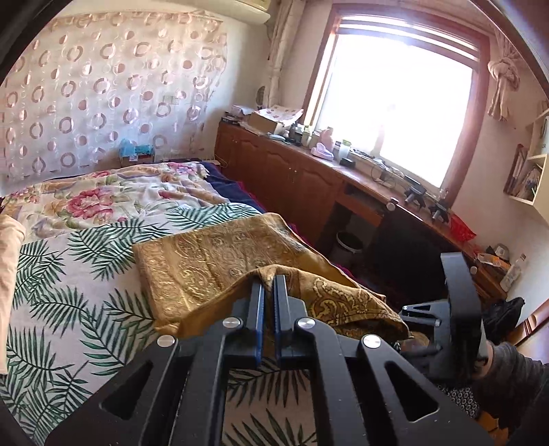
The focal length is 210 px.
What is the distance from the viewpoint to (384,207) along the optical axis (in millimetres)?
1114

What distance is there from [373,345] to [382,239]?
2.634 feet

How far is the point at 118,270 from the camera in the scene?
0.795 ft

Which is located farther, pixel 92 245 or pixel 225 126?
pixel 225 126

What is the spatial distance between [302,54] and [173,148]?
1.52 metres

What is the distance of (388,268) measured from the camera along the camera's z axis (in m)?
0.76

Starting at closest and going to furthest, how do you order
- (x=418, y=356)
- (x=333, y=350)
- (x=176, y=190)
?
(x=333, y=350), (x=418, y=356), (x=176, y=190)

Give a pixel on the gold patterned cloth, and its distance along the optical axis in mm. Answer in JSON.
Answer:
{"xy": [219, 260], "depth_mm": 305}

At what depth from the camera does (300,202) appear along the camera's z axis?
1.49 meters

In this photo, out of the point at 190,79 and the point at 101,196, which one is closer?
the point at 101,196

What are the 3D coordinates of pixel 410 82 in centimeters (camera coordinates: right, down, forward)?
(107.9, -112.9, 102.9)

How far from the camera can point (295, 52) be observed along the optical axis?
1.48 meters

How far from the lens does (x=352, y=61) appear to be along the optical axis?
127.5cm

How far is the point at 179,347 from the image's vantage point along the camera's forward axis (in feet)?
0.21

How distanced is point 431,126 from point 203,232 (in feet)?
5.42

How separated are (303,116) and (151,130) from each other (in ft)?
4.53

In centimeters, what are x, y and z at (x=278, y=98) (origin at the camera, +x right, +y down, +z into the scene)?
(9.7, -129.2, 177.2)

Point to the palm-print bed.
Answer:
(69, 274)

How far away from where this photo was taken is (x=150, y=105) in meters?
1.38
